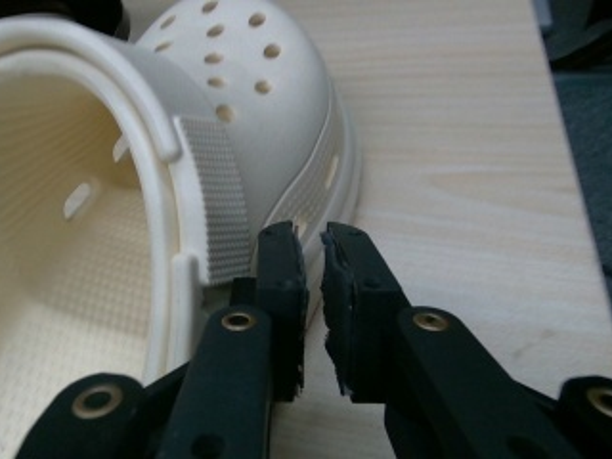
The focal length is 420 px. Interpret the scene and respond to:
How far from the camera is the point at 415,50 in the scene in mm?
249

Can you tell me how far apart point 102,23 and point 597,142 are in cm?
112.9

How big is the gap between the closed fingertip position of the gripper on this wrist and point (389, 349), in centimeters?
4.3

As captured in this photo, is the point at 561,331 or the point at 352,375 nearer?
the point at 352,375

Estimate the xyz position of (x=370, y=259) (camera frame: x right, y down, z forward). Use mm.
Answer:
(13, 6, 88)

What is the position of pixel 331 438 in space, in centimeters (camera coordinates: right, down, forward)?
(0.8, 6.6, 13.2)

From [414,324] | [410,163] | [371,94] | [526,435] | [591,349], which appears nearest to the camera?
[526,435]

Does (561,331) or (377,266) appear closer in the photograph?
(377,266)

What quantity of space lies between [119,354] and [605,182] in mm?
1114

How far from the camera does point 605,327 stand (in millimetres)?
144

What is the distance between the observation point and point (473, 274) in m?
0.161

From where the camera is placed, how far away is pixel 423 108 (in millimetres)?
218

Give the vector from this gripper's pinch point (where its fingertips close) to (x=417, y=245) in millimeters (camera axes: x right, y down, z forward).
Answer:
(45, 0, 58)

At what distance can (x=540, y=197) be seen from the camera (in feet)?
0.583

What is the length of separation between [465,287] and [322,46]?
0.180 m

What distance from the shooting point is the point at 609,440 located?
0.177ft

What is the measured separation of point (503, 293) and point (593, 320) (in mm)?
28

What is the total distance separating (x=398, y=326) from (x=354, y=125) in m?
0.161

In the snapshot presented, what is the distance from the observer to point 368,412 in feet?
0.444

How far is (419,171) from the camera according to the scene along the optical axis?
0.193 m

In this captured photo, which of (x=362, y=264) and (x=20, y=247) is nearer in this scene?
(x=362, y=264)

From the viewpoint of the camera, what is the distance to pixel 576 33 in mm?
1158

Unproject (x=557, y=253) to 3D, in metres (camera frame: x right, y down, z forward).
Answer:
(0.093, 0.009, 0.162)

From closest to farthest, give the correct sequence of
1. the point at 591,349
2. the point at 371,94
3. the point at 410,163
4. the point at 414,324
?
the point at 414,324
the point at 591,349
the point at 410,163
the point at 371,94

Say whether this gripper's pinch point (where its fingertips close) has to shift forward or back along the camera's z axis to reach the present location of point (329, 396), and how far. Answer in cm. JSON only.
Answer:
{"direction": "forward", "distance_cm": 2.7}

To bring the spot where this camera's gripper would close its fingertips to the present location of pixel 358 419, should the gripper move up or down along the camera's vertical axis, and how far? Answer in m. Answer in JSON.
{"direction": "down", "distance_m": 0.055}
